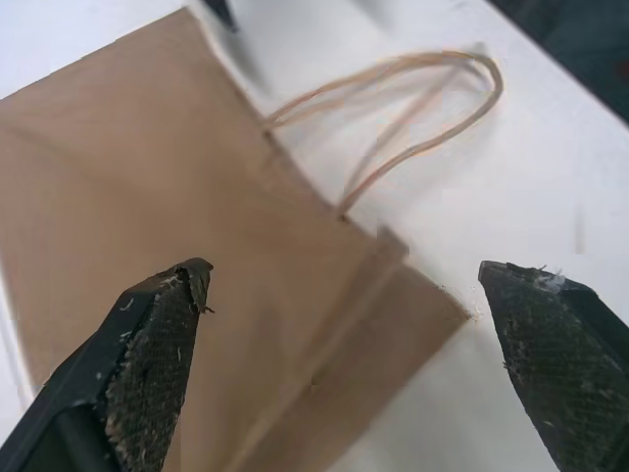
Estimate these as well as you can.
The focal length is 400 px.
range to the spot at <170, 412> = 76 mm
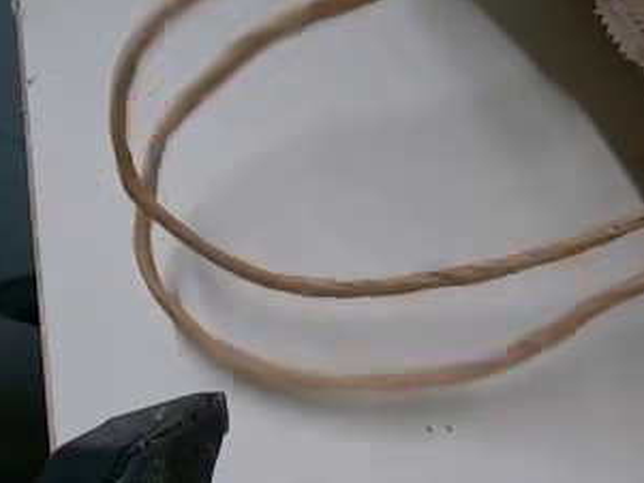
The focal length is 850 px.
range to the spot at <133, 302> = 179 mm
